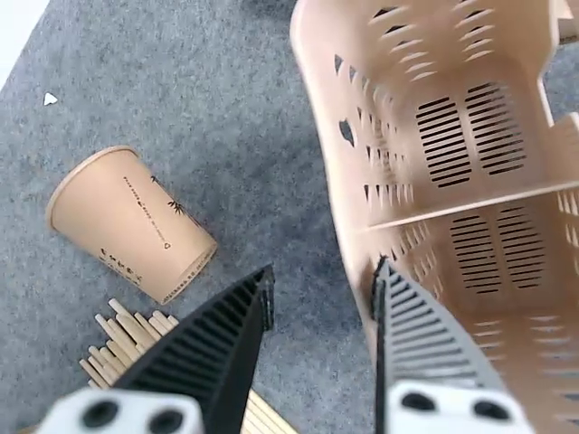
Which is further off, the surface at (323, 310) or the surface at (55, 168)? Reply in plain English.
The surface at (55, 168) is more distant.
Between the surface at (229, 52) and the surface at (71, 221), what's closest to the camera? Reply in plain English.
Should be the surface at (71, 221).
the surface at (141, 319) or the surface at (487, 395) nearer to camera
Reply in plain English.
Should be the surface at (487, 395).
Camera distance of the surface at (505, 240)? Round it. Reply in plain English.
The depth is 0.23 m.
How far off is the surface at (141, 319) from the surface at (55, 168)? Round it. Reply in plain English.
Best guess: 0.14 m.
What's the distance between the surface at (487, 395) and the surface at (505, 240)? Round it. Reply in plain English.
Around 0.17 m, point to point.
